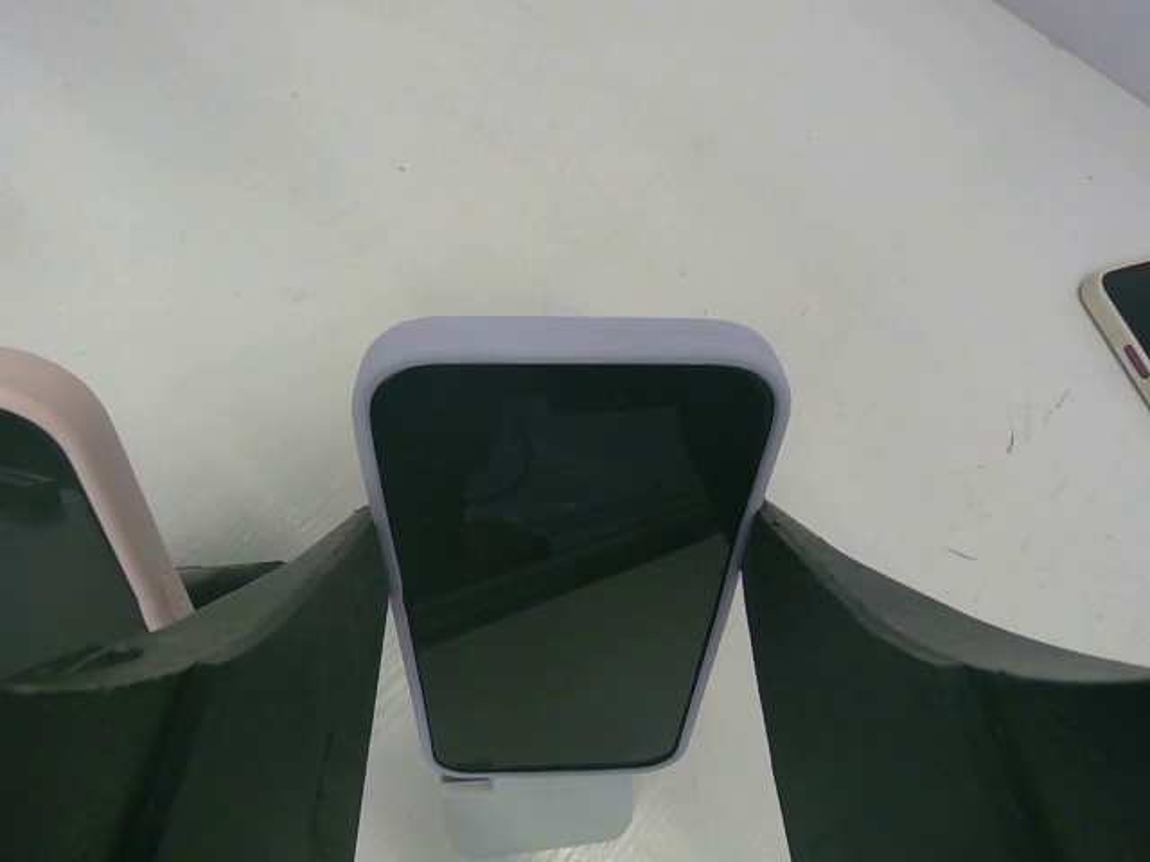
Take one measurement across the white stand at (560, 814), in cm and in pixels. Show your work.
Actual size ≈ 6.7 cm
Opposite edges: (443, 818), (631, 813)
Size in pixels = √((631 − 443)² + (818 − 813)²) = 188 px
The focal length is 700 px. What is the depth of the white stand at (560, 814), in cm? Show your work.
Depth = focal length × actual size ÷ size in pixels = 700 × 6.7 ÷ 188 = 24.9 cm
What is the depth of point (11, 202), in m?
0.308
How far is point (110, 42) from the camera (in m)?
0.348
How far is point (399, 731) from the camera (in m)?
0.251
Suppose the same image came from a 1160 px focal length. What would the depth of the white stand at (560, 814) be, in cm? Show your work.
Depth = focal length × actual size ÷ size in pixels = 1160 × 6.7 ÷ 188 = 41.3 cm
